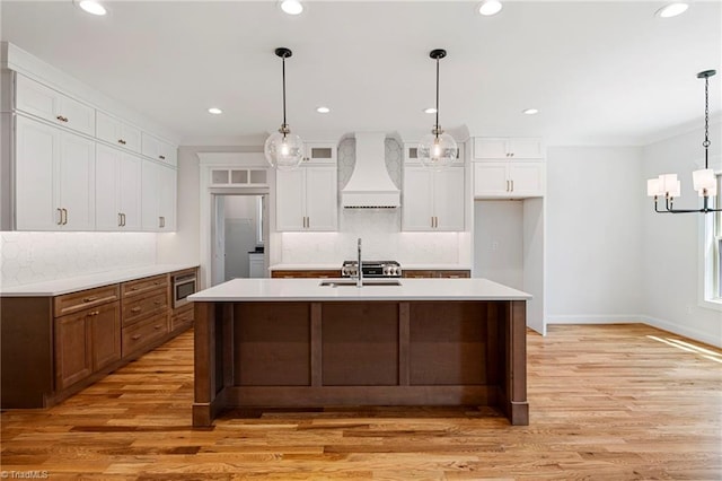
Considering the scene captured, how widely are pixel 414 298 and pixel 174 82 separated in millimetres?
2937

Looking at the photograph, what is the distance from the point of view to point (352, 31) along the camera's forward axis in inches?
111

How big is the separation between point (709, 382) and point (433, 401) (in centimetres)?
259

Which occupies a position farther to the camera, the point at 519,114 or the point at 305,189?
the point at 305,189

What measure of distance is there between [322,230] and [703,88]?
14.4 ft

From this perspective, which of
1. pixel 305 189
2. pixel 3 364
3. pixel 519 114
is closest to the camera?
pixel 3 364

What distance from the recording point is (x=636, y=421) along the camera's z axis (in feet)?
9.55

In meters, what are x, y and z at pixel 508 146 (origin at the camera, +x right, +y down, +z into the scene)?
(1.98, -1.27, 5.55)

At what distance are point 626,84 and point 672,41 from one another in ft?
2.81

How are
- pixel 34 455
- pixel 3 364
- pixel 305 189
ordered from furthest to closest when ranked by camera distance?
pixel 305 189, pixel 3 364, pixel 34 455

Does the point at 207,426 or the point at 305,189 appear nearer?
the point at 207,426

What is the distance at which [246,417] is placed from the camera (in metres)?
2.99

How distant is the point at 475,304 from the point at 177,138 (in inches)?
187

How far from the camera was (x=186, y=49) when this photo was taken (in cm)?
309

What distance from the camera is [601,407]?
10.3 feet

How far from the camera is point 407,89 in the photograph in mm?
3967

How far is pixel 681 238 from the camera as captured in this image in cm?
533

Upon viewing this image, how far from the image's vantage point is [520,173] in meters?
5.55

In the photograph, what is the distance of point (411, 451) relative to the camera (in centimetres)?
253

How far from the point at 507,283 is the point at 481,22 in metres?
4.23

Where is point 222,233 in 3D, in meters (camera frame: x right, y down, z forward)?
(-2.16, -0.11, 6.47)

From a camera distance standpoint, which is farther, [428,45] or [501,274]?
[501,274]

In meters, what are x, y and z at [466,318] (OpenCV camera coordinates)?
(0.81, 0.60, 3.16)
